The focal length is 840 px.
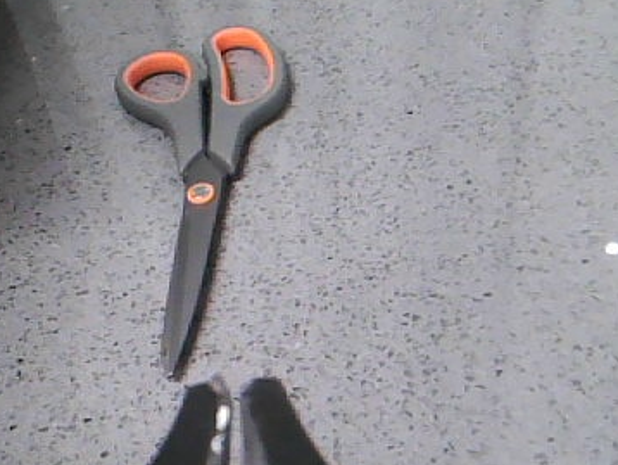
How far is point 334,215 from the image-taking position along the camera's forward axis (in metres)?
0.319

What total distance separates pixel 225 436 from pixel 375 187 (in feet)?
0.775

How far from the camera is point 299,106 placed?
371 mm

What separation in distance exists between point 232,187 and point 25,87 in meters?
0.137

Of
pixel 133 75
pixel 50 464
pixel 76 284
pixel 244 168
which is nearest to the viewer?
pixel 50 464

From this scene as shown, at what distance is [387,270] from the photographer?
296 millimetres

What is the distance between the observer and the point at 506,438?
246 mm

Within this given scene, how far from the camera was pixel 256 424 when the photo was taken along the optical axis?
0.098 metres

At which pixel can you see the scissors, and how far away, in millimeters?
(201,161), 335 millimeters

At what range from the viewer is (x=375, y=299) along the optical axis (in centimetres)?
28.7

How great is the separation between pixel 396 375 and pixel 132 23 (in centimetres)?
26.3

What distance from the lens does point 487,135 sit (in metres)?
0.344

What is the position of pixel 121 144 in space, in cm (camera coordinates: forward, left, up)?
(36.3, 8.2, 3.9)

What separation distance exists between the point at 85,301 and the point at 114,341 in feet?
0.077

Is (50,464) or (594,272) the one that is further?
(594,272)

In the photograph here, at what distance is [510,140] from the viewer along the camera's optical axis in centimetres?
34.0

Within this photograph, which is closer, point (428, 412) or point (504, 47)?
point (428, 412)

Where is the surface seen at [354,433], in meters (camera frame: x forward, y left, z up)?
(0.251, -0.013, -0.058)
